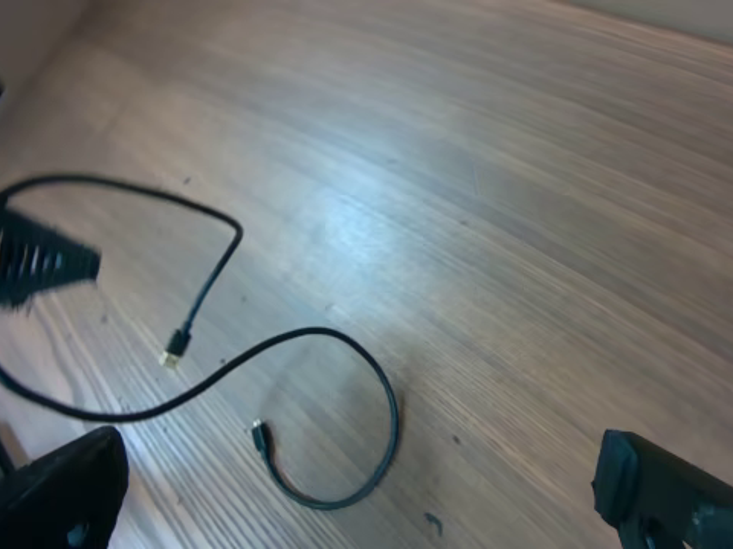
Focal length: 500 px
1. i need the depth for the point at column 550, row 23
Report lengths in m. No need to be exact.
0.48 m
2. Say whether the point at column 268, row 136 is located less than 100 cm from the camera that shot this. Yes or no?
yes
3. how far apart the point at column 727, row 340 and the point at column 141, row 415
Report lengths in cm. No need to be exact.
52 cm
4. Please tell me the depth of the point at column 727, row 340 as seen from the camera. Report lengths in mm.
340 mm
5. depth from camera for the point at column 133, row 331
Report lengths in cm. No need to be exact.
55 cm
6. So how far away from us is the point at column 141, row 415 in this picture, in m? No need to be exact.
0.50 m
